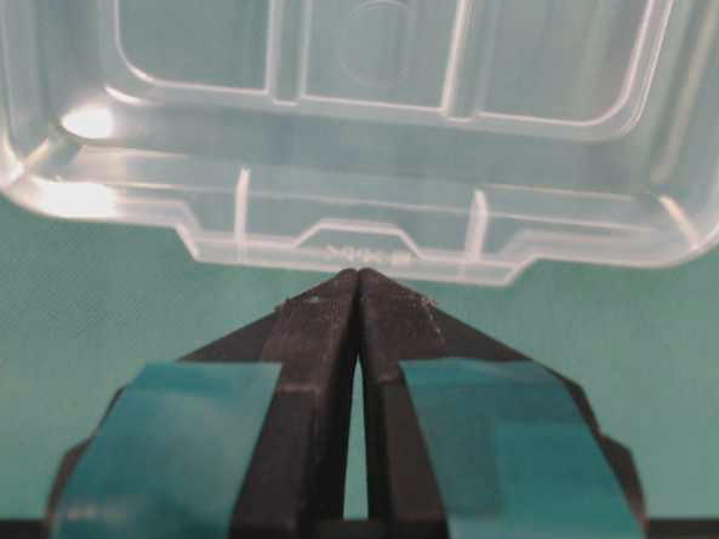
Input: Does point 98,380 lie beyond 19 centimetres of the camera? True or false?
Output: True
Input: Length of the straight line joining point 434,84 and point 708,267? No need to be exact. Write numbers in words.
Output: Ten centimetres
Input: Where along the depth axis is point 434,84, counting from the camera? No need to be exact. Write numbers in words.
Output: Twenty centimetres
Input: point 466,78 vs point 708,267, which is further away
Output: Point 708,267
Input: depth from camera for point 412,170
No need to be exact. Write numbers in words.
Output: Twenty-one centimetres
